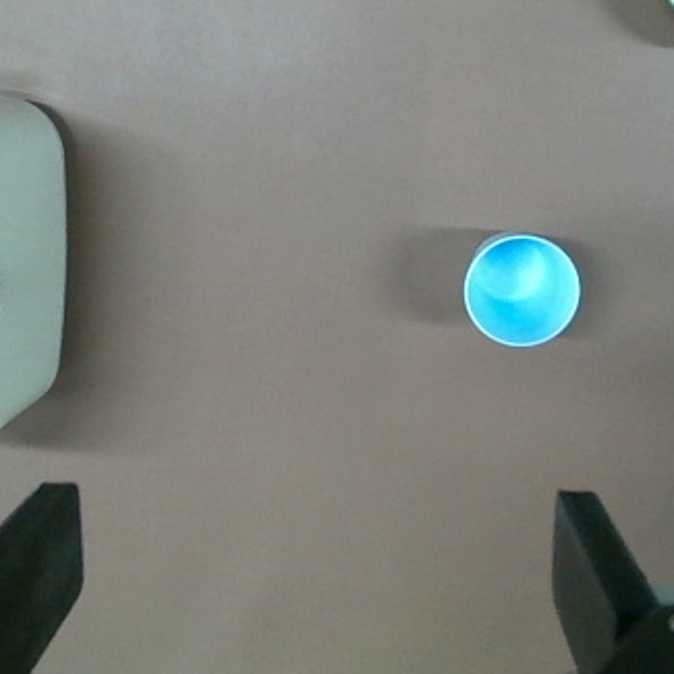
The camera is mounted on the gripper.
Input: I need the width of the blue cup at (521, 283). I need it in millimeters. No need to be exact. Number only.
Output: 84
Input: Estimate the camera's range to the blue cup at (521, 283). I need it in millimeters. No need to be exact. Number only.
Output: 615
